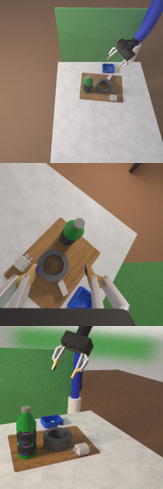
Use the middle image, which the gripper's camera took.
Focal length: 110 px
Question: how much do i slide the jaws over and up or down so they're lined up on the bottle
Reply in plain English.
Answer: In the wrist camera view, aligning the jaws with the bottle takes a move of 2 cm right and 2 cm up.

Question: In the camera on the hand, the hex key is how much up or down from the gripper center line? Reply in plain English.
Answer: The up/down move of the end effector in its own frame that lines it up with the hex key is 29 cm down.

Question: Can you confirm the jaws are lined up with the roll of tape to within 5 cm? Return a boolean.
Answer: false

